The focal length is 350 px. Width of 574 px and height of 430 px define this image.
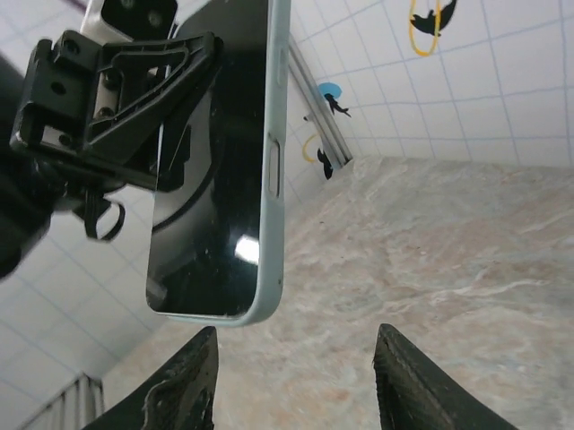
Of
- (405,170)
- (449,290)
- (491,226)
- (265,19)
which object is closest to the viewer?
(265,19)

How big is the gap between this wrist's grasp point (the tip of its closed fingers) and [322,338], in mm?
382

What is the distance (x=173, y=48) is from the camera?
170 mm

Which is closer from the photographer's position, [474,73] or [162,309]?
[162,309]

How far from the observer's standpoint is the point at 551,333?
12.63 inches

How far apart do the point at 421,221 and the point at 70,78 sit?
48.1cm

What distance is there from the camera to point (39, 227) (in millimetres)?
249

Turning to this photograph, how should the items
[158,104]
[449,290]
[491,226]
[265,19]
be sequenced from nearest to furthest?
[265,19] → [158,104] → [449,290] → [491,226]

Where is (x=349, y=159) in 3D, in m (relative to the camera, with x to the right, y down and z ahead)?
(0.148, -0.142, 0.881)

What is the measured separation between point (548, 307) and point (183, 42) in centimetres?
39.0

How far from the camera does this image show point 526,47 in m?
0.431

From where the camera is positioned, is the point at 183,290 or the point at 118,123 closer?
the point at 183,290

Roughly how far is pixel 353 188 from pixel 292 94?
10.53 inches

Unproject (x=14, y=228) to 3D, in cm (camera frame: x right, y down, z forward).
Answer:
(-18.3, 0.9, 23.0)

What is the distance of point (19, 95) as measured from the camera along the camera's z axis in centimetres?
22.2

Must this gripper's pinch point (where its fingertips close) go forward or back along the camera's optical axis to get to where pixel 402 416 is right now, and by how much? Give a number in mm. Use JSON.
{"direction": "back", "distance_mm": 18}

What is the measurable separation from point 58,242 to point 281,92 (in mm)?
643

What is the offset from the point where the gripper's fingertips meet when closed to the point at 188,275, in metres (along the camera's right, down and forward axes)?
(-0.041, -0.012, 0.038)

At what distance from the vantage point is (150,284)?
149 millimetres

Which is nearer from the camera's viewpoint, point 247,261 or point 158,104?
point 247,261

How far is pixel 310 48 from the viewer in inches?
28.71

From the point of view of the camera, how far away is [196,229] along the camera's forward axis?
0.445 feet

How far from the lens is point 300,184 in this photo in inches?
33.73

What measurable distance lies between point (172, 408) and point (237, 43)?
0.134 m

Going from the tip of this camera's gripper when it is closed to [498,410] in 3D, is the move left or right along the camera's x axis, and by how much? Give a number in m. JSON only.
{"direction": "right", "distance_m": 0.175}

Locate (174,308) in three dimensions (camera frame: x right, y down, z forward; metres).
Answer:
(-0.044, 0.036, 0.134)

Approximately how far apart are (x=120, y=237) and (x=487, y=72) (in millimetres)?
675
